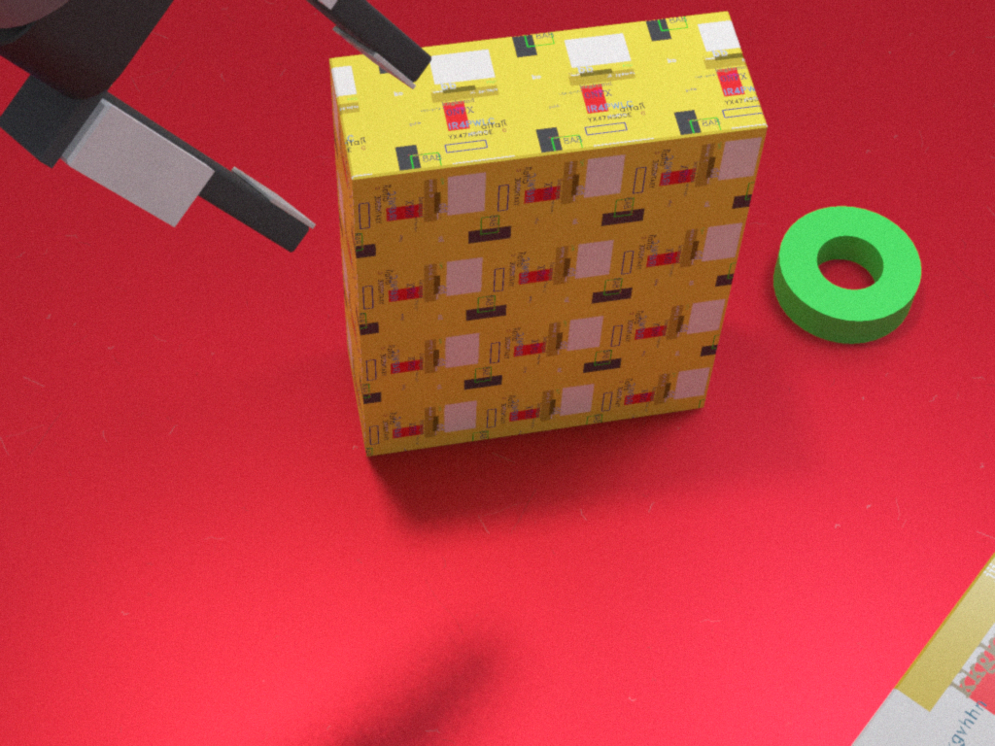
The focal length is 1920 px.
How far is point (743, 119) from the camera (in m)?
0.72
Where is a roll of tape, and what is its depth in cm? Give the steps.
Location: (834, 302)
Endpoints: (779, 252), (914, 297)
Span in the image = sqrt((914 - 779)^2 + (297 - 252)^2) = 142 px
Actual span: about 6.6 cm
Distance from the camera = focal length * actual span / span in the image = 1920 * 6.6 / 142 = 89.2 cm
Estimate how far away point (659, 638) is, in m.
0.82
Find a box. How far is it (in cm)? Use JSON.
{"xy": [541, 227], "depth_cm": 74.8}
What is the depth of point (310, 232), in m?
0.94
